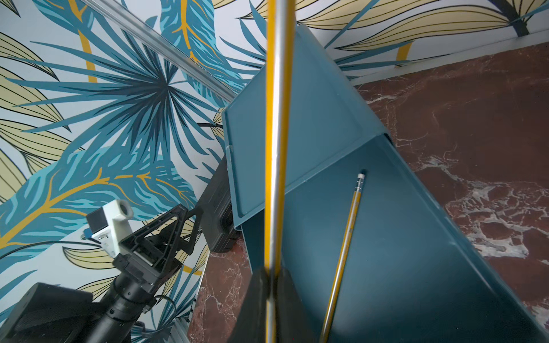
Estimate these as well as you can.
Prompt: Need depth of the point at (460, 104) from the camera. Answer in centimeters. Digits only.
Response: 30.6

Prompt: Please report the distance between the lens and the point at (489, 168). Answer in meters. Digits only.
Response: 0.265

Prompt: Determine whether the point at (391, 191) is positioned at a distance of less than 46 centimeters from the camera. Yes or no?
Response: Yes.

